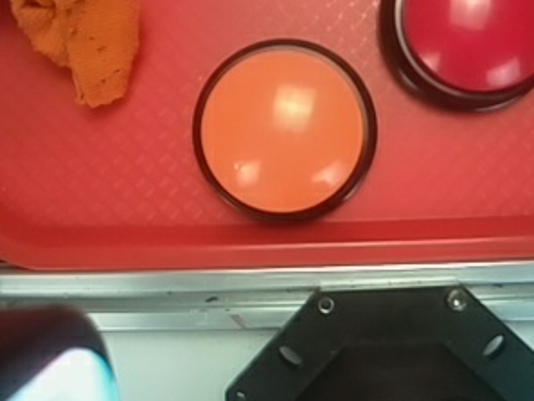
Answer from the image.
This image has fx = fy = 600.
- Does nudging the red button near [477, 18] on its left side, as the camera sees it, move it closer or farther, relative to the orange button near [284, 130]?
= farther
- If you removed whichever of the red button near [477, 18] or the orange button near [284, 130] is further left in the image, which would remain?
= the red button
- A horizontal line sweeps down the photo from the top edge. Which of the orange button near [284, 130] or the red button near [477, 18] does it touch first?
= the red button
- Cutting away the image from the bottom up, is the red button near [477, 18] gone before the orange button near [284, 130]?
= no
